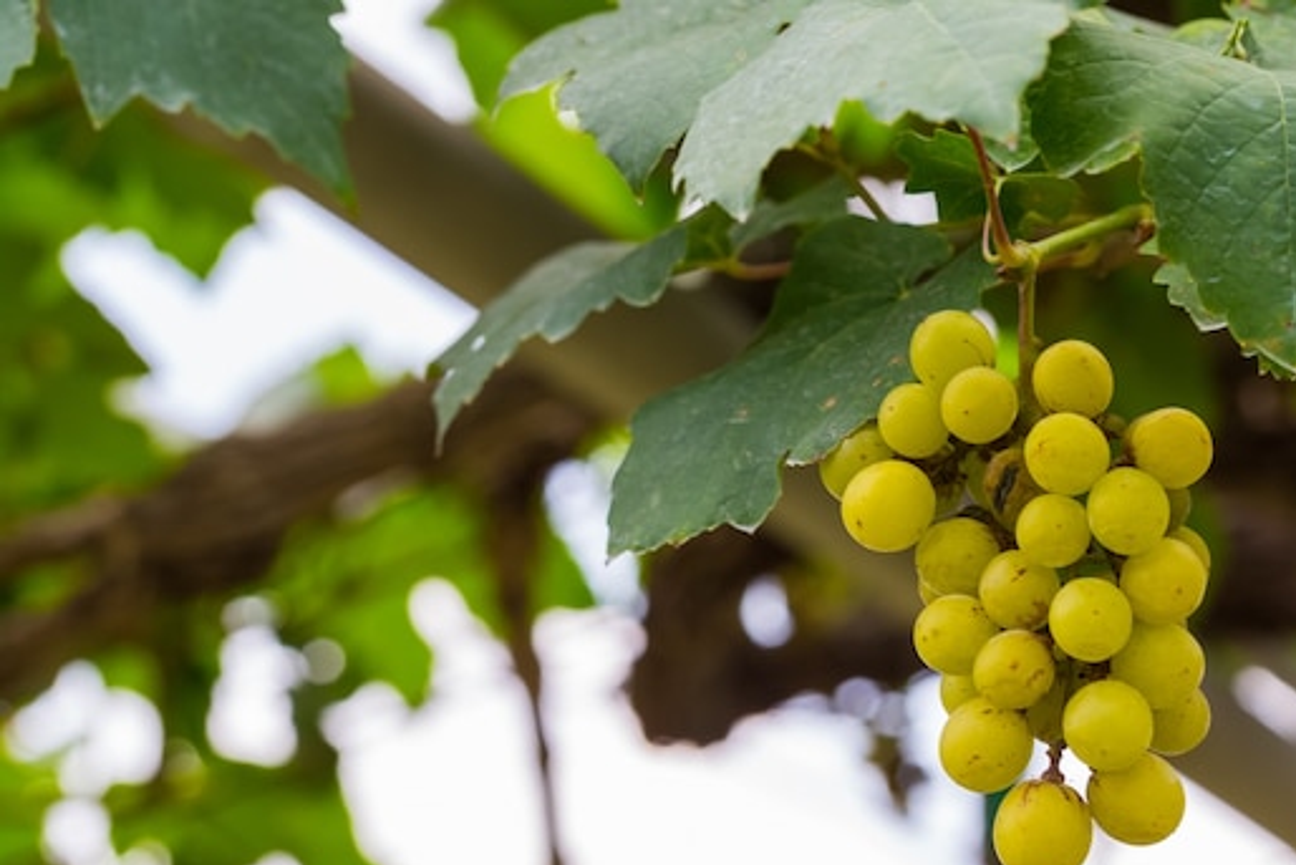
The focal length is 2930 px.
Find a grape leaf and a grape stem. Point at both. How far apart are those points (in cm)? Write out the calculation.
Grape leaf: at (790, 379), depth: about 58.0 cm
Grape stem: at (994, 210), depth: about 54.7 cm
Offset in the image plane: about 4.8 cm
Depth offset = 58.0 - 54.7 = 3.3 cm
Straight-line distance = sqrt(offset in the image plane^2 + depth offset^2) = sqrt(4.8^2 + 3.3^2) = 5.8 cm
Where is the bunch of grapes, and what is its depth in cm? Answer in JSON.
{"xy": [1042, 583], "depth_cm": 53.3}
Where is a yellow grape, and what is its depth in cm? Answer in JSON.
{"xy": [1042, 830], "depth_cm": 51.6}
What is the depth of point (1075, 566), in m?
0.542
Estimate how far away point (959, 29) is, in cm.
49.9
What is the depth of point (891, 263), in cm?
59.8
